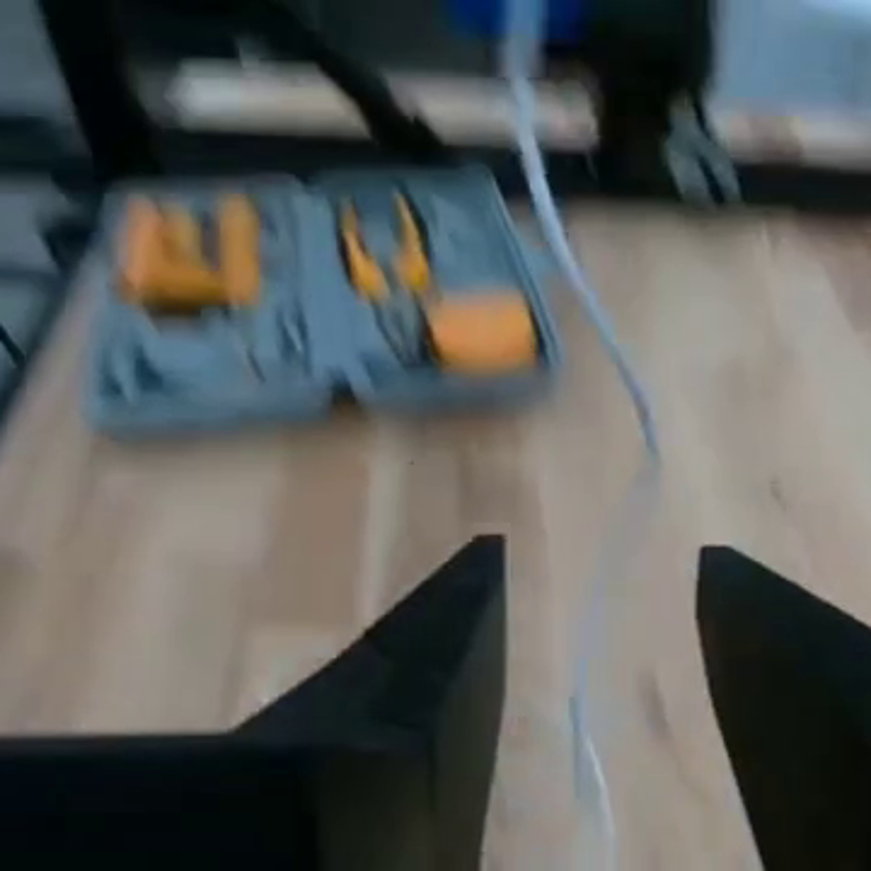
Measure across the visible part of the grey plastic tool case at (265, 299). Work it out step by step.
True size ≈ 24.7 cm
Edges: (100, 312), (536, 278)
Apparent size = √((536 − 100)² + (312 − 278)²) = 437 px
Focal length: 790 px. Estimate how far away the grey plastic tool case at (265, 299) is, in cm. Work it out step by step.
Depth = focal length × true size ÷ apparent size = 790 × 24.7 ÷ 437 = 44.7 cm
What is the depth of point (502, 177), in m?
0.560
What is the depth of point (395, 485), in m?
0.393
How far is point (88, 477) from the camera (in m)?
0.378
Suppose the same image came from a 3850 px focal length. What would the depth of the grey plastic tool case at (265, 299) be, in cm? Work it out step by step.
Depth = focal length × true size ÷ apparent size = 3850 × 24.7 ÷ 437 = 217.6 cm
